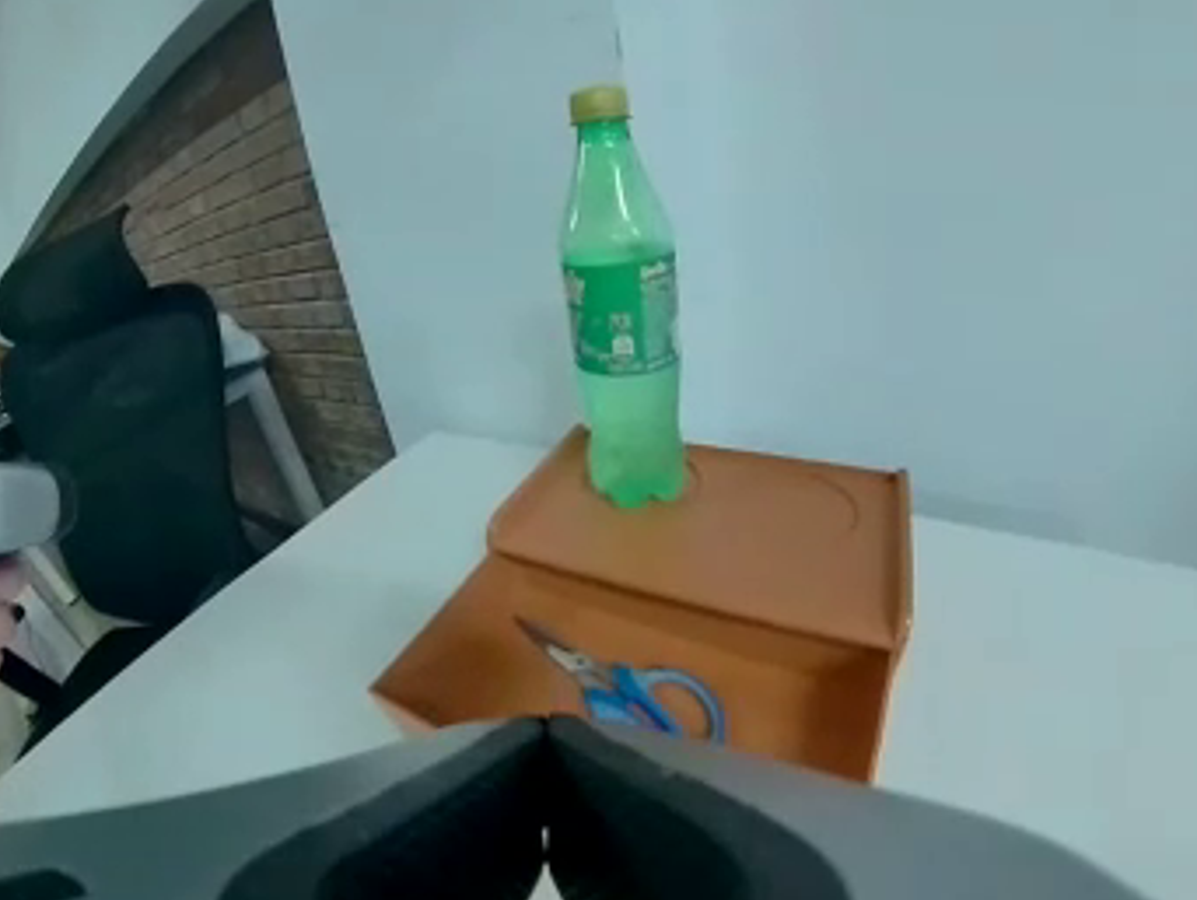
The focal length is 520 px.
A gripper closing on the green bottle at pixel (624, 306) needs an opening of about 5.8 cm.
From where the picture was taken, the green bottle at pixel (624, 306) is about 25.6 cm away.
